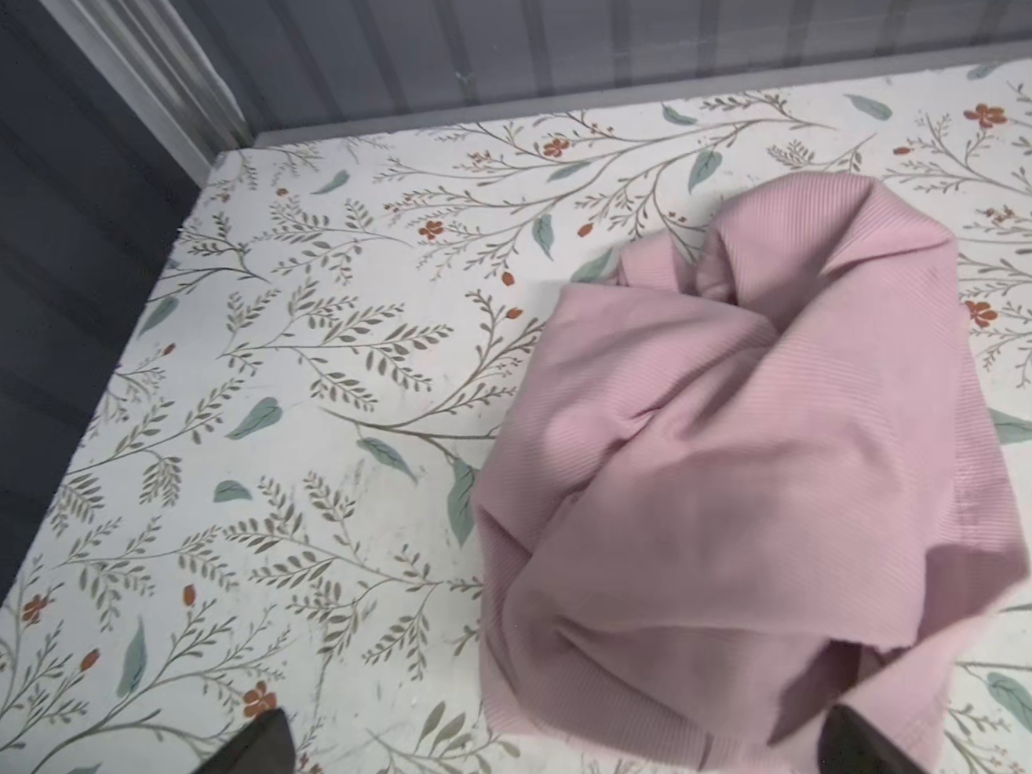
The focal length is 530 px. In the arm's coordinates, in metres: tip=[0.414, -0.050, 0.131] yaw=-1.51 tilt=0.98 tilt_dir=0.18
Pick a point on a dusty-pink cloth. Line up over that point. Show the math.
Dusty-pink cloth: pixel (749, 516)
Where the gripper would land: (595, 744)
Error right in the picture ≈ 0.050 m
Error up in the picture ≈ 0.053 m
Picture right, in the arm's axes = (cos(yaw), sin(yaw)) = (cos(-1.51), sin(-1.51)) = (0.061, -0.998)
Picture up, in the arm's axes = (-sin(yaw), cos(yaw)) = (0.998, 0.061)
Move = error right × picture right + error up × picture up = 0.050 × (0.061, -0.998) + 0.053 × (0.998, 0.061) = (0.056, -0.047) m
New position = tip + move = (0.414, -0.050) + (0.056, -0.047) = (0.470, -0.097) m
Length of the move = √(0.056² + (-0.047)²) = 0.073 m
Already lined up (within 0.02 m)? 0.073 ≥ 0.02, so no
